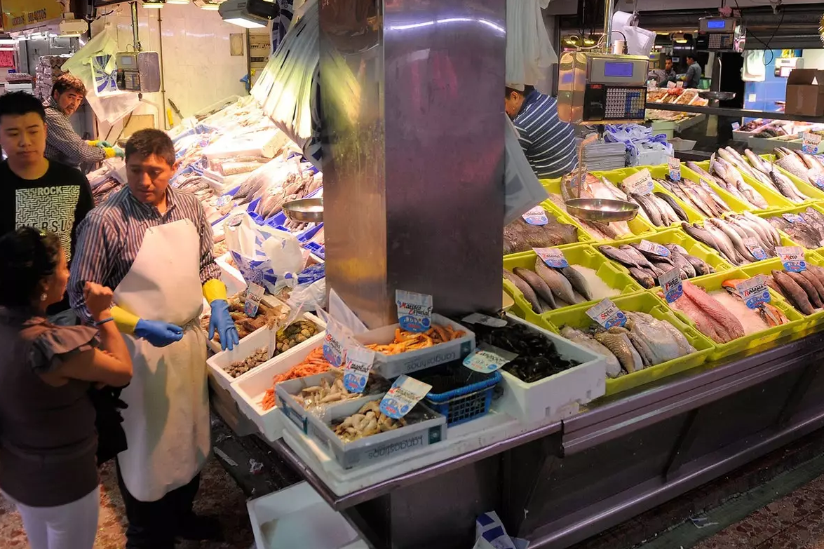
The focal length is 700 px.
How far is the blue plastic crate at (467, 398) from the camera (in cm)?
266.6
